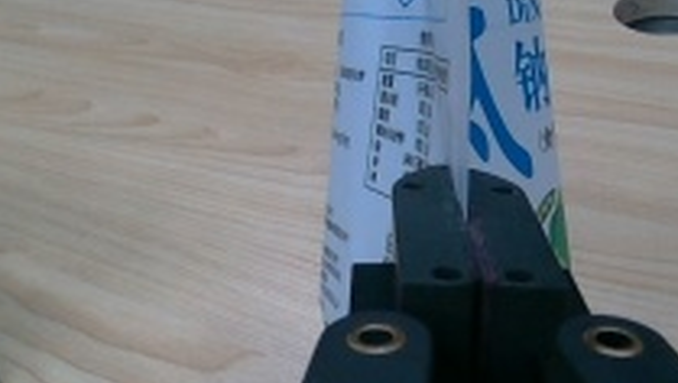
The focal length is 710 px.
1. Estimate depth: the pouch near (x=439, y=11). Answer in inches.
5 inches.
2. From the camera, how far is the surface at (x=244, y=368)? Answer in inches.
9 inches.
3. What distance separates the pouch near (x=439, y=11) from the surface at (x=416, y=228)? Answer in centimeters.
4 centimeters.
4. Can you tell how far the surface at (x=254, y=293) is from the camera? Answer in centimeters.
25 centimeters.
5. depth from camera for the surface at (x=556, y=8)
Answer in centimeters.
35 centimeters.
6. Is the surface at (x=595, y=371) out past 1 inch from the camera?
Yes.
